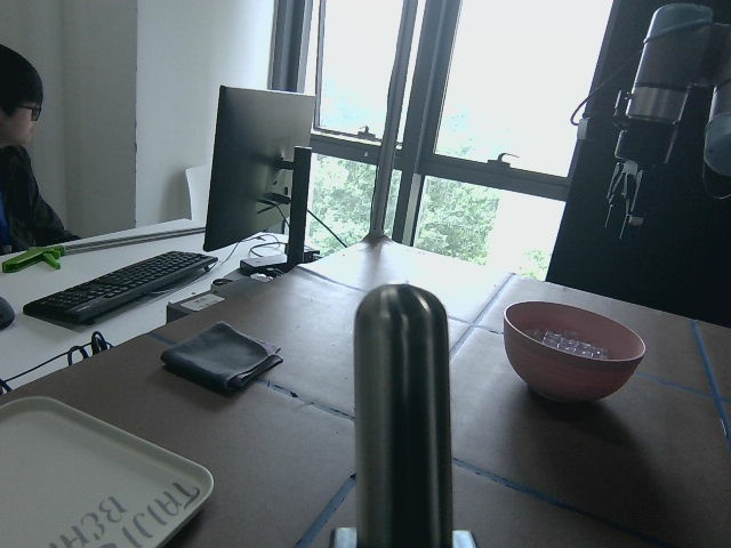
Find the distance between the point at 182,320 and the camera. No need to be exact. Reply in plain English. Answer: Around 79cm.
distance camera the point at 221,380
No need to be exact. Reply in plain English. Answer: 62cm from the camera.
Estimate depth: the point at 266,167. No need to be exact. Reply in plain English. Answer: Looks like 126cm.
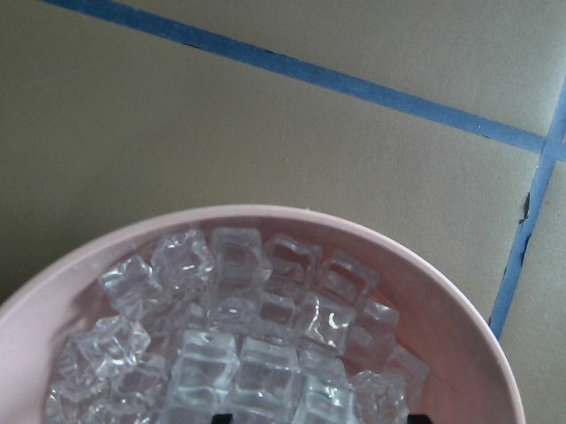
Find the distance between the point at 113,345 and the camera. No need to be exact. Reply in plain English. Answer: Around 17cm.
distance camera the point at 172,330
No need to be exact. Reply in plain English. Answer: 17cm from the camera.
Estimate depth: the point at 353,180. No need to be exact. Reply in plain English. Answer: Looks like 22cm.
